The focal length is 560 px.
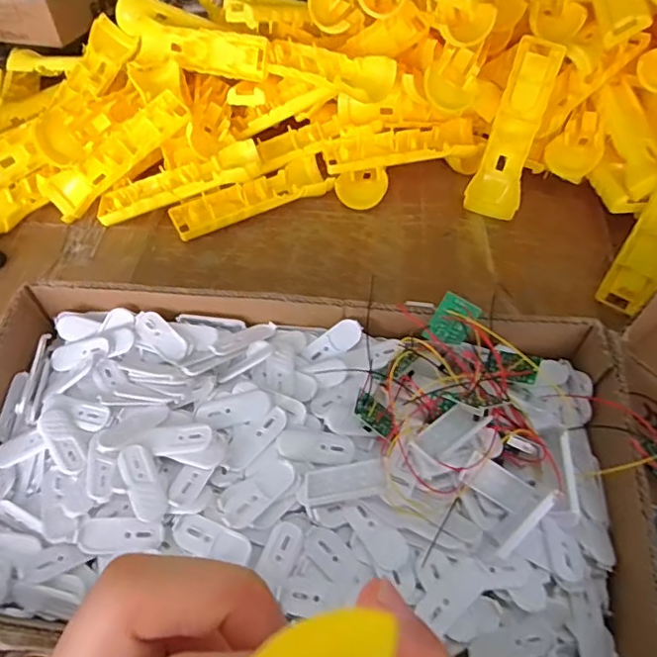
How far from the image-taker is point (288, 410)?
0.36 metres

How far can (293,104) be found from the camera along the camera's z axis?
586mm

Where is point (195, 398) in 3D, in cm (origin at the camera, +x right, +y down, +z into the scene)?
(-9.0, 4.7, 38.0)

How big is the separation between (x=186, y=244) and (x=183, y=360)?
184mm

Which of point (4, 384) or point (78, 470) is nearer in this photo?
point (78, 470)

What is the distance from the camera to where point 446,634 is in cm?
29.9

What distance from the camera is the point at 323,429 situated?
0.36m

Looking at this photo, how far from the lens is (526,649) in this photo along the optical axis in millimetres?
309

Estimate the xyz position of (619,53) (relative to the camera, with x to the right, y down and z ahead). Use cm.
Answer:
(28.9, -27.3, 55.6)

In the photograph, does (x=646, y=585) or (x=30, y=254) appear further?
(x=30, y=254)

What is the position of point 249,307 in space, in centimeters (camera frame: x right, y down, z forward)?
(-5.7, -1.5, 40.5)

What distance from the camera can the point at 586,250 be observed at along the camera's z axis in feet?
1.76

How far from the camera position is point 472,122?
0.60 meters

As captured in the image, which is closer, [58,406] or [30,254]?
[58,406]

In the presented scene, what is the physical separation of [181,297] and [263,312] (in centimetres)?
6.0

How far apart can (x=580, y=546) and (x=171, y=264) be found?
0.40 meters

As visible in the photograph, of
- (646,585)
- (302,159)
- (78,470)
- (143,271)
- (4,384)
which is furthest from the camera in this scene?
(302,159)

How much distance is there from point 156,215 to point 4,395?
246 mm

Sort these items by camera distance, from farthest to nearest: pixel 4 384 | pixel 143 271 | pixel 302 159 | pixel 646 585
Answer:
1. pixel 302 159
2. pixel 143 271
3. pixel 4 384
4. pixel 646 585

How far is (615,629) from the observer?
0.32 metres

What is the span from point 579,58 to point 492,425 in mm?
395

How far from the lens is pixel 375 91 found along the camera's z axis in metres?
0.54

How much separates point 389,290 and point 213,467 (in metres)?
0.24
